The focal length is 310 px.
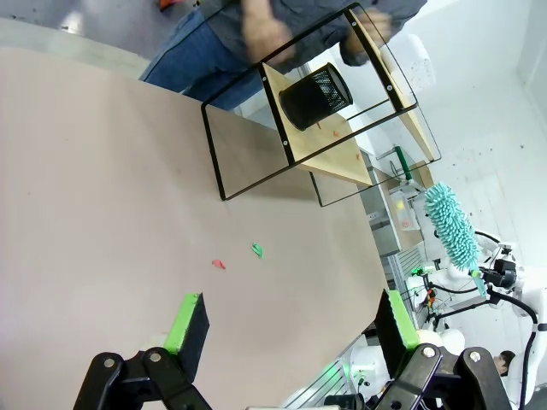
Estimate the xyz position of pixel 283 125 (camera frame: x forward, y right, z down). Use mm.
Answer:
(489, 6, -156)

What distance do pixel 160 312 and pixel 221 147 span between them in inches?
14.94

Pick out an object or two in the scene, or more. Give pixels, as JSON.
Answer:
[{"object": "shelf", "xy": [342, 149]}]

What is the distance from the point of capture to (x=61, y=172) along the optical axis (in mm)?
330

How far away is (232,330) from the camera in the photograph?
1.578 feet

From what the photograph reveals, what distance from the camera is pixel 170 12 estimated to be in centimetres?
178.2

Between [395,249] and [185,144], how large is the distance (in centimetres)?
205.7

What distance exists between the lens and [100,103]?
0.414 m

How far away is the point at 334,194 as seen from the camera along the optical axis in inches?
42.47

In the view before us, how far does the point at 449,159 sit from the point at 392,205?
164.8 cm

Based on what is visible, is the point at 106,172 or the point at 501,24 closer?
the point at 106,172

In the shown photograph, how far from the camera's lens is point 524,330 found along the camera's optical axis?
2.562 metres

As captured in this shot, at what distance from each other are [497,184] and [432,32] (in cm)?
189.1

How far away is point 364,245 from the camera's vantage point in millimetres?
1167

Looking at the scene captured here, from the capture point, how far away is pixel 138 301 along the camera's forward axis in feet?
1.201

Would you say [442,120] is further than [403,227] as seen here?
Yes

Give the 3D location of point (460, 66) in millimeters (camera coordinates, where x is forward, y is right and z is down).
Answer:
(2696, 1989, -1708)

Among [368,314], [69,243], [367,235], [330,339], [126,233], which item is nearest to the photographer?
[69,243]
